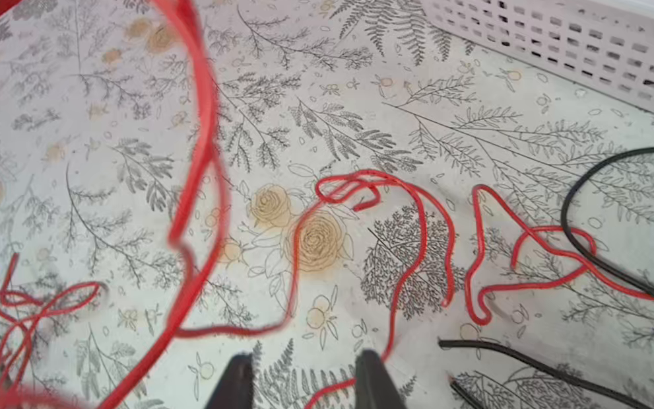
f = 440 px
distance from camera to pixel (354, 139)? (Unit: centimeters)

~31.1 centimeters

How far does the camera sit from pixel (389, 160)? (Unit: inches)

~11.8 inches

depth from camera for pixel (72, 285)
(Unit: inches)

~11.9 inches

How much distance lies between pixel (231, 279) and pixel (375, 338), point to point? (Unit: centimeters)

~9.4 centimeters

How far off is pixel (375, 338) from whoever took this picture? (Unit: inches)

~9.9 inches

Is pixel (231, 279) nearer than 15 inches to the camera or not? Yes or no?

yes

